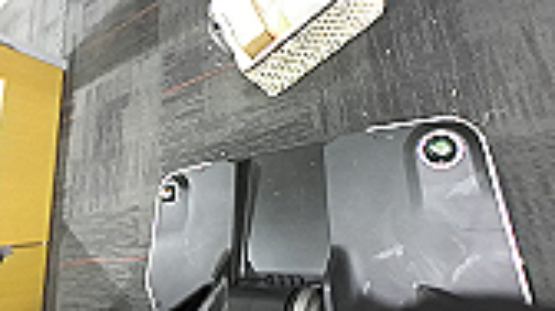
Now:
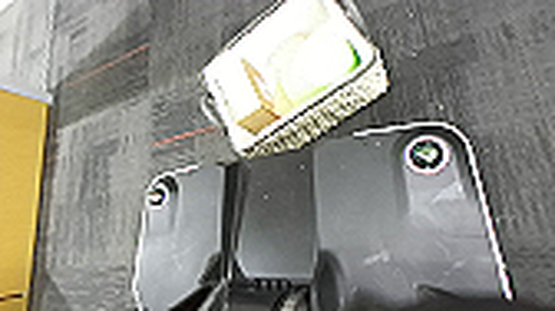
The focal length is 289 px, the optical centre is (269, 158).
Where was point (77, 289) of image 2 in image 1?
[93, 234]
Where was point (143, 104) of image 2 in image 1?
[154, 57]
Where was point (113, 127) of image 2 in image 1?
[126, 82]
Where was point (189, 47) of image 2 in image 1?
[197, 1]
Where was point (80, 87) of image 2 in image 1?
[94, 50]
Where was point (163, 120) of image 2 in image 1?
[173, 70]
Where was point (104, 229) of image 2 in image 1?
[117, 177]
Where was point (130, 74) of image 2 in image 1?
[141, 32]
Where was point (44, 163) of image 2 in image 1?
[60, 125]
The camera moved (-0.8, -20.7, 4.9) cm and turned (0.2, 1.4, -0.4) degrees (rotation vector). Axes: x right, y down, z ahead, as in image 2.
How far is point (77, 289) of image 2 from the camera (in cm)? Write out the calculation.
Match in image 1: (93, 234)
Lens distortion: small
Without the rotation = (93, 234) rotated by (-0.2, -1.4, 0.4) degrees = (82, 235)
Disparity in y = 235 - 289 = -54 px
Pixels from centre = 235 - 158 = 77 px
Depth = (focal length · move down - pixels from centre · move ahead) / disparity = (289 · (-20.7) - 77 · 4.9) / (-54) = (-5982.3 - 377.3) / (-54) = -6359.6 / (-54) = 117.8 cm
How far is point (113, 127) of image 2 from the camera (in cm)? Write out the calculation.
Match in image 1: (126, 82)
Lens distortion: small
Without the rotation = (126, 82) rotated by (-0.2, -1.4, 0.4) degrees = (118, 81)
Disparity in y = 81 - 127 = -46 px
Pixels from centre = 81 - 158 = -77 px
Depth = (focal length · move down - pixels from centre · move ahead) / disparity = (289 · (-20.7) - (-77) · 4.9) / (-46) = (-5982.3 - (-377.3)) / (-46) = -5605 / (-46) = 121.8 cm
